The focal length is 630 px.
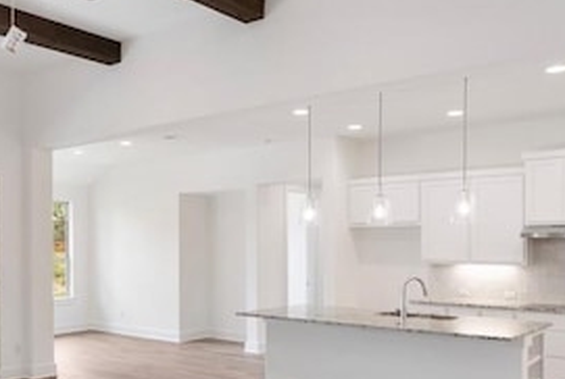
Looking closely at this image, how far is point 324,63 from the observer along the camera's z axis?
16.2ft

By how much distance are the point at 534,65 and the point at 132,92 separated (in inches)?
139

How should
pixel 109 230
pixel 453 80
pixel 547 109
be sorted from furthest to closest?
pixel 109 230 > pixel 547 109 > pixel 453 80

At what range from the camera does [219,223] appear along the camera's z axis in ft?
34.2

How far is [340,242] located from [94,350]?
153 inches

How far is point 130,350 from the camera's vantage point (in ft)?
28.7

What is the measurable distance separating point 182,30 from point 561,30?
3.06 meters

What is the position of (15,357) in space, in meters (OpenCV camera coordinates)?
(-3.05, 1.91, 6.68)

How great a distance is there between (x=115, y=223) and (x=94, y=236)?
614 mm

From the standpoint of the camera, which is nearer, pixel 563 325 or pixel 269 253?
pixel 563 325

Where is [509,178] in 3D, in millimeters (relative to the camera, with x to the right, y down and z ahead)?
(2397, -85, 7307)

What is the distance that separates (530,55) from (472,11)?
0.48 m

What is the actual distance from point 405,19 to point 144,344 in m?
6.57

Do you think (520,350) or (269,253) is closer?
(520,350)

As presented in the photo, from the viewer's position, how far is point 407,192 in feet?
26.0

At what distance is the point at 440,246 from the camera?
7.65 meters

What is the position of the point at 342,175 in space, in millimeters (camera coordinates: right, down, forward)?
(728, -145, 8342)

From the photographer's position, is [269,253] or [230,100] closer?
[230,100]

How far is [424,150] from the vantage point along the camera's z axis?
26.9 feet

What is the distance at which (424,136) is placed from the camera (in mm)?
8220

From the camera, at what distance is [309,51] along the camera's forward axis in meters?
5.01

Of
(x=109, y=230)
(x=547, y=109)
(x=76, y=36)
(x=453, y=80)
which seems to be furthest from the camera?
(x=109, y=230)

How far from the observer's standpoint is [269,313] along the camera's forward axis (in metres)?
6.00
